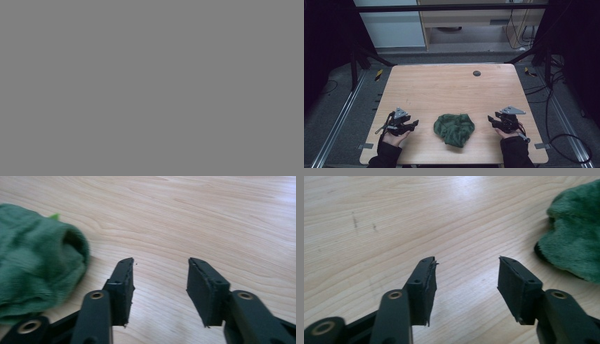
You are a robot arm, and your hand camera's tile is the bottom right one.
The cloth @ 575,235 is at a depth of 5.8 inches.
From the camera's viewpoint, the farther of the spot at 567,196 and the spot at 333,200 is the spot at 333,200.
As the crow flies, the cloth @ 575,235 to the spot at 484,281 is 3.9 inches.
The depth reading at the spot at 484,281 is 6.2 inches.
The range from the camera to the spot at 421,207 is 8.1 inches.
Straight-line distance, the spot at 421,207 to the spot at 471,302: 5.5 inches.
